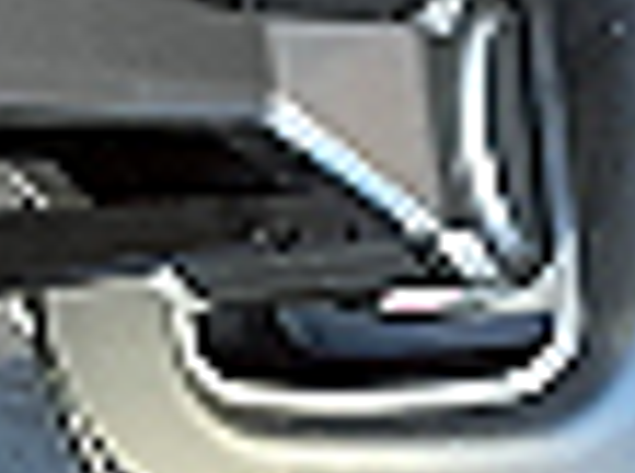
From the camera, point (352, 63) is more distant than point (51, 236) by 85 mm.
From the camera, point (248, 455) is more distant than point (167, 236) by 239 mm.
From the camera, point (305, 340) is more distant than point (236, 236) by 237 mm.
From the lens, point (594, 351) is about 426 mm away.
Going straight from point (51, 236) to point (167, 236) covers 38 mm.
The 3D distance between point (305, 340) and point (352, 63) comes to 237 mm.
